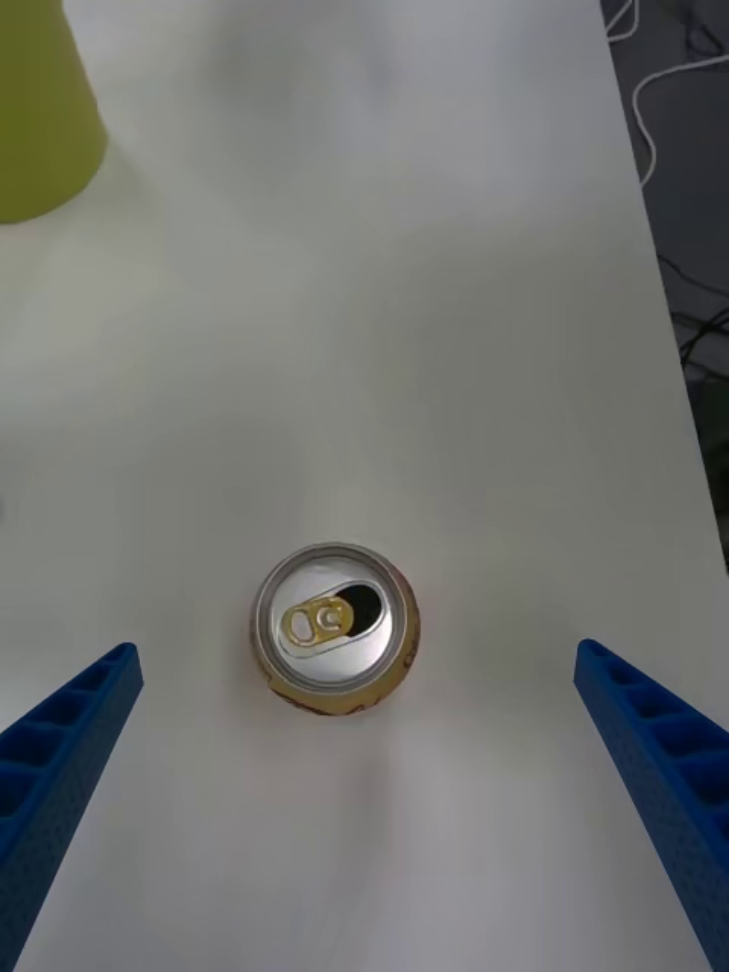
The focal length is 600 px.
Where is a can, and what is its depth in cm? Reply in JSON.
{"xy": [325, 629], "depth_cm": 21.5}
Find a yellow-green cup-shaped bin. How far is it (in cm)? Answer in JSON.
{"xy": [52, 132], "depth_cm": 43.1}
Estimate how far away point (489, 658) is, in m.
0.328
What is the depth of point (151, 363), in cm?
40.9
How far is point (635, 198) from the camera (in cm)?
46.5
